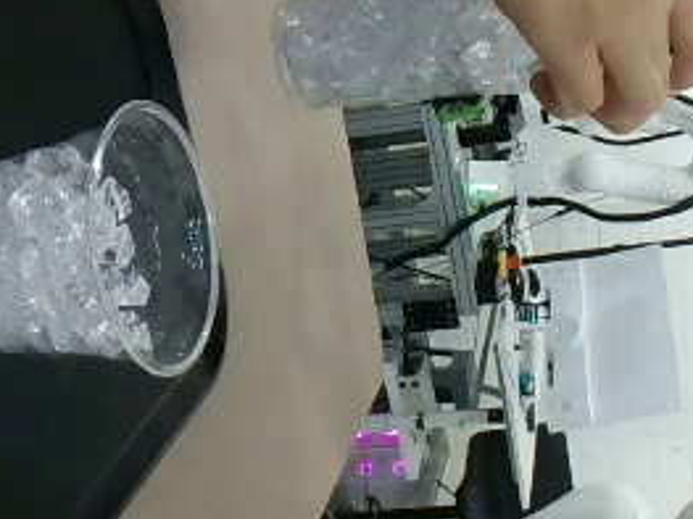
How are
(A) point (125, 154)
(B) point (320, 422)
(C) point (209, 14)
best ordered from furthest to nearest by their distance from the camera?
(B) point (320, 422), (C) point (209, 14), (A) point (125, 154)

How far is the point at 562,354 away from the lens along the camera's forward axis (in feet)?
8.614

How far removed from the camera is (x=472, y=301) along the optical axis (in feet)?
8.337

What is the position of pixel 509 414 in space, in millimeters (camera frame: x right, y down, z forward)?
(461, 433, 2619)

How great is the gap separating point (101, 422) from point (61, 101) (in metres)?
0.162

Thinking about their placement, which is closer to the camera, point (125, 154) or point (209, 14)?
point (125, 154)

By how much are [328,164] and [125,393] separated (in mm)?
437

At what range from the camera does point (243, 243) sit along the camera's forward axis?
26.51 inches

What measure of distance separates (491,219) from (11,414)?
2398 mm

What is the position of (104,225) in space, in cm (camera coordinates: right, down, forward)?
(-8.5, -1.3, 32.8)

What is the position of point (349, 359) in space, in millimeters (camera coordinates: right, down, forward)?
(3, 94, 897)

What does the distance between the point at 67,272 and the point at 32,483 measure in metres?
0.161

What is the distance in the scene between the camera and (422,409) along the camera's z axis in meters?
2.913

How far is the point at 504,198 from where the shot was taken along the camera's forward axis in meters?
2.495

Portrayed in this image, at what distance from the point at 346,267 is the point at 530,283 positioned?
6.914ft

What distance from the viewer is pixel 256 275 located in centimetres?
69.0

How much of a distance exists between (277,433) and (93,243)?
17.18 inches

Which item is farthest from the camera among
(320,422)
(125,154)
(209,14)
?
(320,422)

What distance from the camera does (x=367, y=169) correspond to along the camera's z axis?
9.690 ft

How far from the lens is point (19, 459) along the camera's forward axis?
39.7 cm

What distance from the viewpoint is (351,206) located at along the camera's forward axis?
3.125 feet
